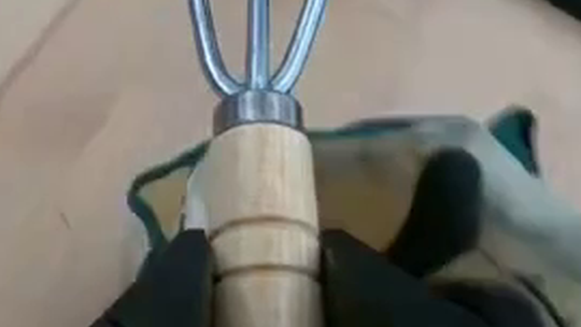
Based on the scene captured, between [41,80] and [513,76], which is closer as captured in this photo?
[41,80]

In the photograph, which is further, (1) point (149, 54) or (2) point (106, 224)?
(1) point (149, 54)

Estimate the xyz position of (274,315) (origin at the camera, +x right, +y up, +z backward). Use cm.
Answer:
(-0.2, -2.0, -9.2)

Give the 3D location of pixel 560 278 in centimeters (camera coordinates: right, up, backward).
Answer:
(7.5, -3.2, -21.1)

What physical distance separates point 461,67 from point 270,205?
41.3 centimetres

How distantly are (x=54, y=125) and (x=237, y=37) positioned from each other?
0.13 m

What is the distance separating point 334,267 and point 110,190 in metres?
0.24

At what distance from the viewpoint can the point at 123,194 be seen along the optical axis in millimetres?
323

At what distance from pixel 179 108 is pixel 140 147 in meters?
0.04

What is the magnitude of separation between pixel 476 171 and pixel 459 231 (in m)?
0.02

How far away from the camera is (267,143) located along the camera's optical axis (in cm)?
10.7

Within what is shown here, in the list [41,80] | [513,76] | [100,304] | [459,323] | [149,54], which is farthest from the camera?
[513,76]

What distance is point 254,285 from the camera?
9.4cm

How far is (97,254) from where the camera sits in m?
0.30

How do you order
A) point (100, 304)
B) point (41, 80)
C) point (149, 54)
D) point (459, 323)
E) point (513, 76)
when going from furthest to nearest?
point (513, 76), point (149, 54), point (41, 80), point (100, 304), point (459, 323)

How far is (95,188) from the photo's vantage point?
0.32 meters

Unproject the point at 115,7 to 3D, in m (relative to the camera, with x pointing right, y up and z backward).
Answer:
(-0.099, 0.088, -0.381)

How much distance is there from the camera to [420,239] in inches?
8.41

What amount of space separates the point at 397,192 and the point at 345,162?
0.02 m

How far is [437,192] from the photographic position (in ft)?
0.69

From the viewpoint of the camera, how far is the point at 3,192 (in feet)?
0.97

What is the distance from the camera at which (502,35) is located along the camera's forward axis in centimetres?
53.3
